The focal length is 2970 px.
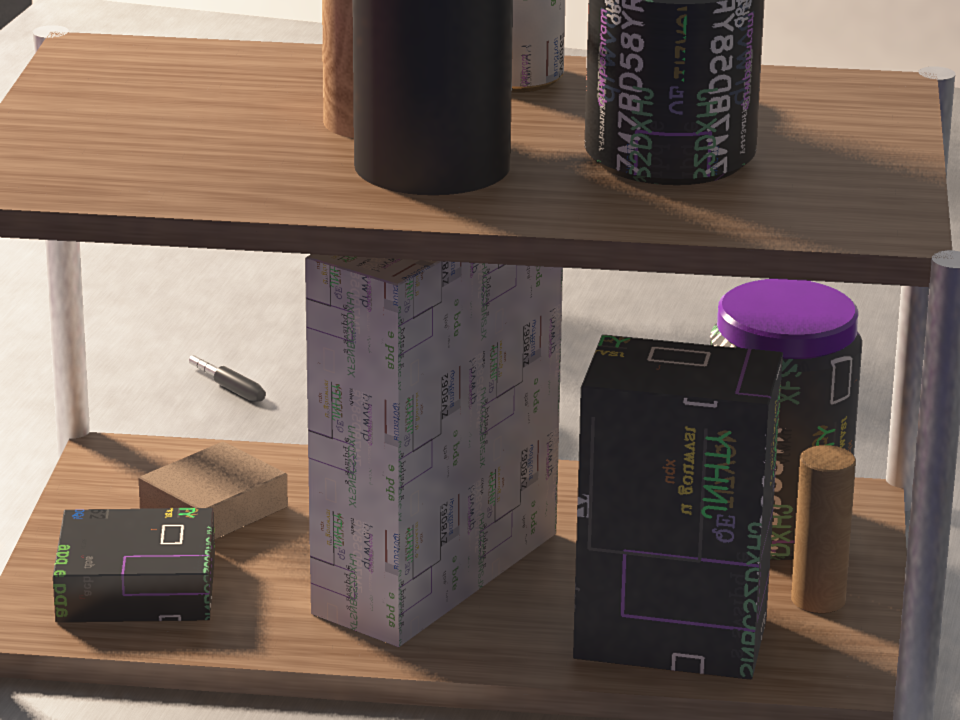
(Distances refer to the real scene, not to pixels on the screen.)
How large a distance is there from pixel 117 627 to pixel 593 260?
353 mm

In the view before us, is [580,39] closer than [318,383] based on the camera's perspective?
No

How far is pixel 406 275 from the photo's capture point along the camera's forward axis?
149.5cm

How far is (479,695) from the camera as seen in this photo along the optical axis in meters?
1.55

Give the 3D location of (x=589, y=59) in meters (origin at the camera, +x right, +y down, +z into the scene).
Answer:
(0.055, -0.151, 1.494)

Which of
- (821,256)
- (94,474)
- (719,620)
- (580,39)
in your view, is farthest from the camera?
(580,39)

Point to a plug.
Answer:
[231,380]

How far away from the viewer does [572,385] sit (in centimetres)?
189.7

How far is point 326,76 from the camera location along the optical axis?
1545 mm

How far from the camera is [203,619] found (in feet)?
5.25

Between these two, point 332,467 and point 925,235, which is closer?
point 925,235

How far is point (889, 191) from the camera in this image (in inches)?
58.61

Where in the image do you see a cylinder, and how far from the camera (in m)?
(823, 528), 1.592 m

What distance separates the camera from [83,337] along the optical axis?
176.9 cm

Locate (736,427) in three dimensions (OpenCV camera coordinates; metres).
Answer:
(0.129, 0.034, 1.491)

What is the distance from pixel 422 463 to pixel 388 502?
27 mm

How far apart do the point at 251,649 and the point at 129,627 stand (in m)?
0.07

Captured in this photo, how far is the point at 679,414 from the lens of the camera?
58.85 inches

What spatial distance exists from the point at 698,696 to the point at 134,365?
534 mm
